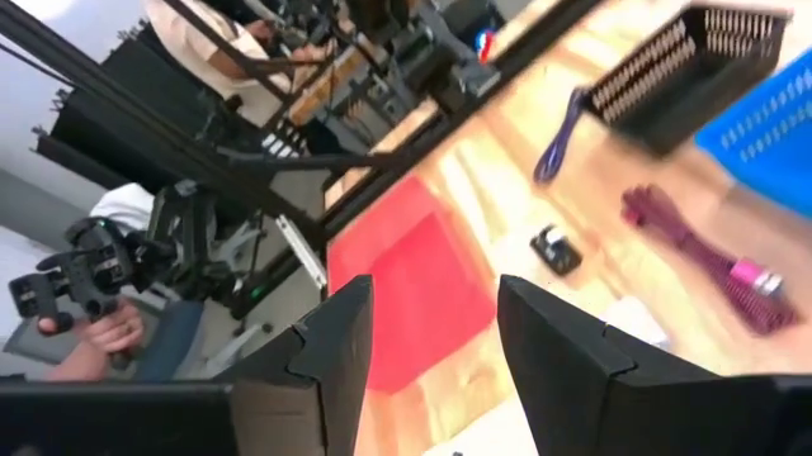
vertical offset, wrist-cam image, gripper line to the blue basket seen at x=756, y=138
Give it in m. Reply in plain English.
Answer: Moving 0.004 m up aligns it.
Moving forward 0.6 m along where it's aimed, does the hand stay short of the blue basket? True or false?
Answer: false
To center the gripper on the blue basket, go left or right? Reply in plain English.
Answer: Should be right.
